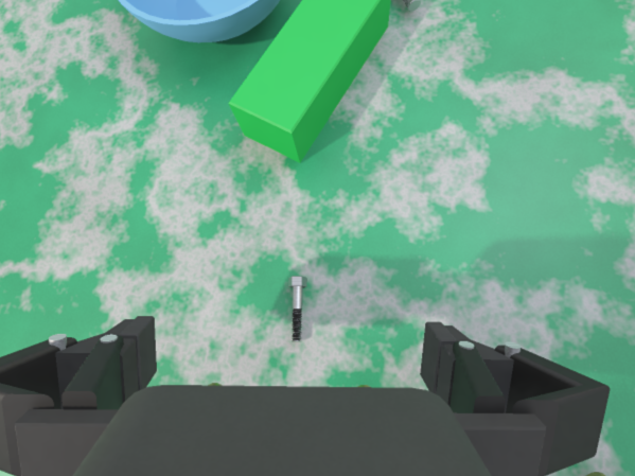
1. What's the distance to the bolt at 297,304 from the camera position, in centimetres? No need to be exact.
19 centimeters
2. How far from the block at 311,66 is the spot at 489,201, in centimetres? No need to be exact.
11 centimeters
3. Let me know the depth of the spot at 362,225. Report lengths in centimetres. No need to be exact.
20 centimeters
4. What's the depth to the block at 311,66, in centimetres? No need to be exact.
20 centimeters
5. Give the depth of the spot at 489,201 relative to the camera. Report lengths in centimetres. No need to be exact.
20 centimeters
